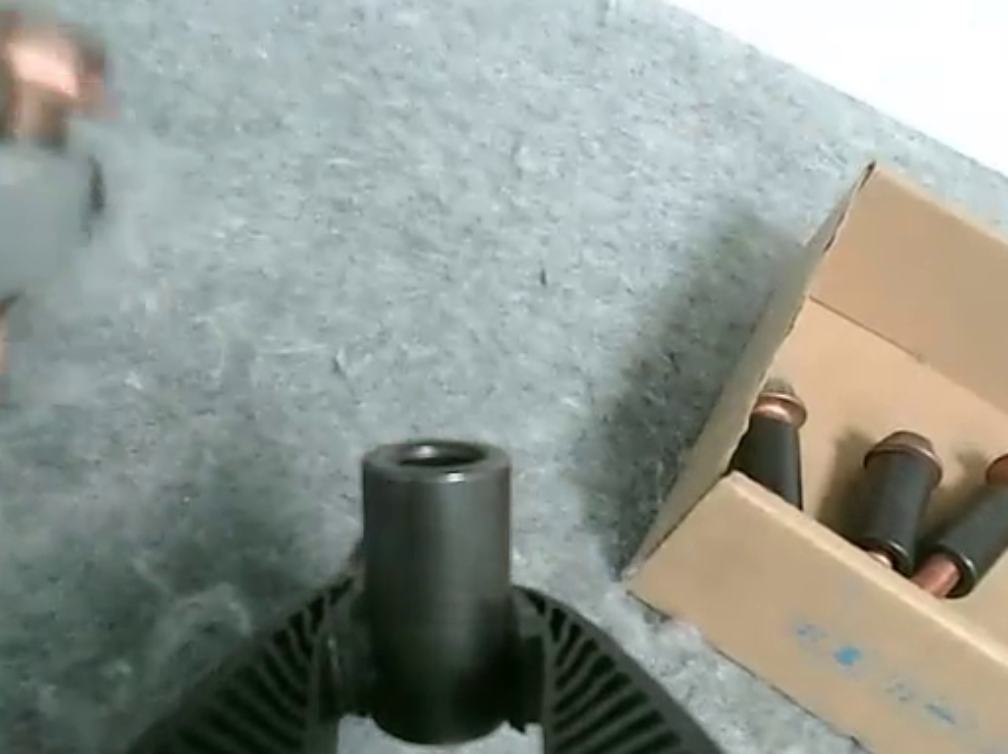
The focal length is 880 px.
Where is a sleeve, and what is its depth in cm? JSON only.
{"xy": [437, 556], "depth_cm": 11.0}
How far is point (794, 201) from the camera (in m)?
0.336
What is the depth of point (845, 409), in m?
0.273
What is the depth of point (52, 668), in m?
0.167
